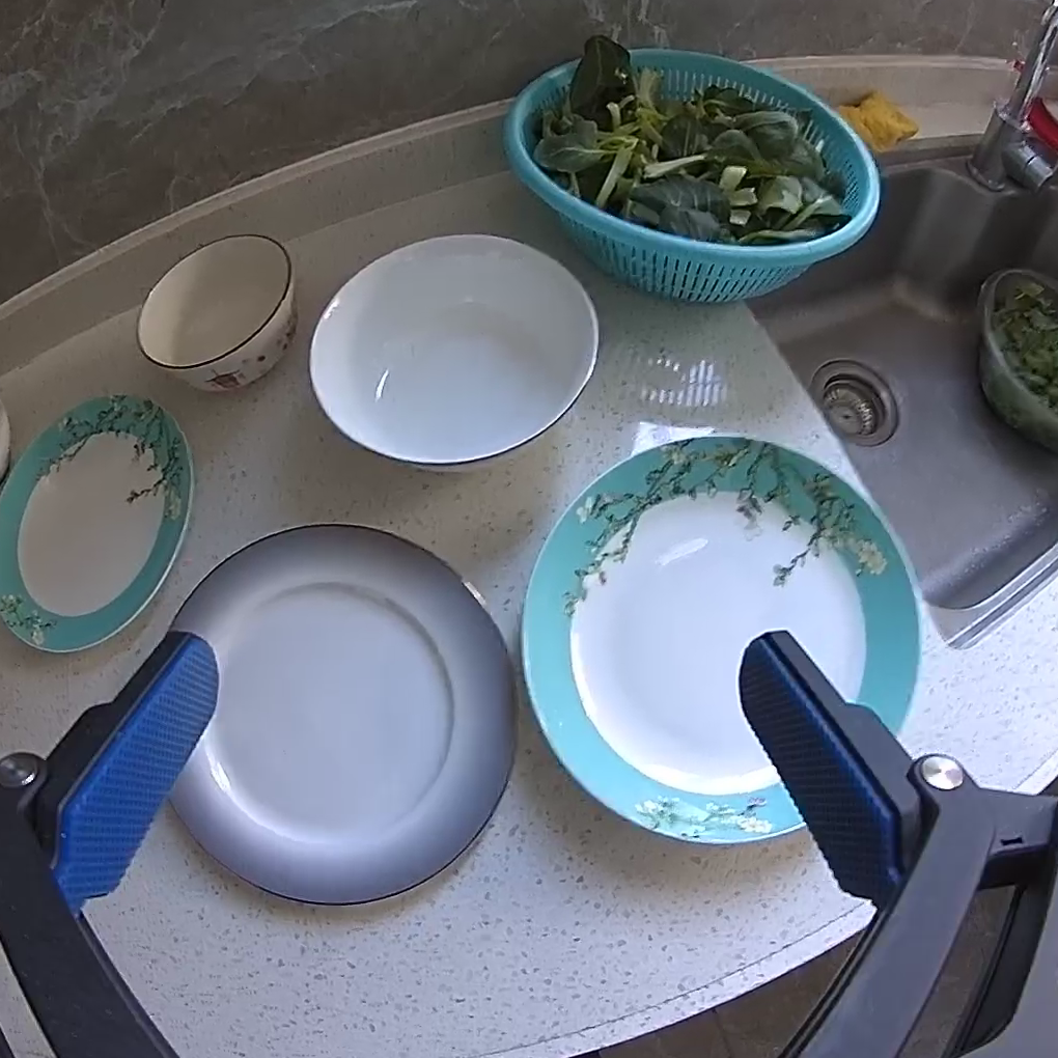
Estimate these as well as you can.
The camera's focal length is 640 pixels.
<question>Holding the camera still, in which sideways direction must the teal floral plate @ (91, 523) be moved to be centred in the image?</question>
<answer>right</answer>
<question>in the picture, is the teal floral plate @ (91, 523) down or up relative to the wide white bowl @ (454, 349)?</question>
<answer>down</answer>
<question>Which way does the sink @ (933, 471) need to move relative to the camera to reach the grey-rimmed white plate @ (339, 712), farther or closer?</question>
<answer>closer</answer>
